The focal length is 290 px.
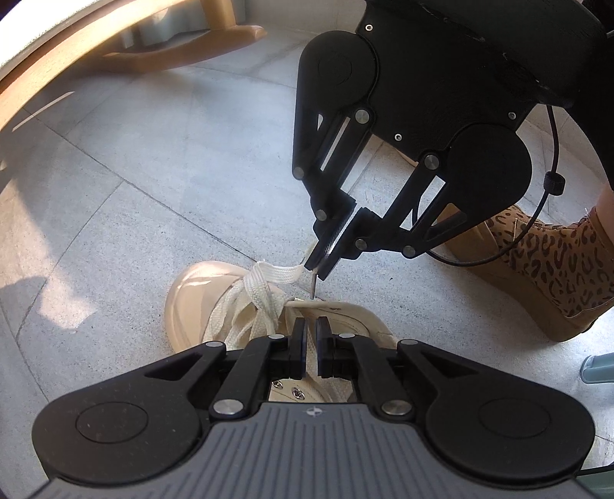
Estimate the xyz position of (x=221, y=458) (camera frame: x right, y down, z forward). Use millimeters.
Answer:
(-17, 37, 41)

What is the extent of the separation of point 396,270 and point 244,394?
0.827 feet

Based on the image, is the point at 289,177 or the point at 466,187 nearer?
the point at 466,187

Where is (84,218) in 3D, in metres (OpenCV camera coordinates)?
(-0.328, -0.053, 0.311)

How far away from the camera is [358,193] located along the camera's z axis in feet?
1.114

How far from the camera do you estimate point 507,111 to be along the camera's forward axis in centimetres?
9.1

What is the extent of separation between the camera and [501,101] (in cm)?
9.0

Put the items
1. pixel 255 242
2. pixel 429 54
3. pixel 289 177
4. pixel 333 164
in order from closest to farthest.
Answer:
1. pixel 429 54
2. pixel 333 164
3. pixel 255 242
4. pixel 289 177

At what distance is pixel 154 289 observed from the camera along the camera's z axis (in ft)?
0.897

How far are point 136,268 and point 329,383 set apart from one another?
253 mm

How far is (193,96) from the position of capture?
434 millimetres

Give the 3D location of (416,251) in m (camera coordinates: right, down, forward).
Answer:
(0.057, -0.002, 0.150)

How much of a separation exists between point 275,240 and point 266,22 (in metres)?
0.727

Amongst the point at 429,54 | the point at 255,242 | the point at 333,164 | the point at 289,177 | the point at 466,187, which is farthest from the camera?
the point at 289,177

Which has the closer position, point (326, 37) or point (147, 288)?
point (326, 37)

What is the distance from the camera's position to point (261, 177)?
1.131 ft

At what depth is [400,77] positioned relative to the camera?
0.356 ft

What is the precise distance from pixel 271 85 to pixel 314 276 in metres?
0.372

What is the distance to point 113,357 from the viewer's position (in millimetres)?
236

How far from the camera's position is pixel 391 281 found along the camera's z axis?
290mm

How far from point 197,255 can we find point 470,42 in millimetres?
299

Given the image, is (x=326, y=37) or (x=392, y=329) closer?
(x=326, y=37)

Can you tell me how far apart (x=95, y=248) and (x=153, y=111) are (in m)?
0.286
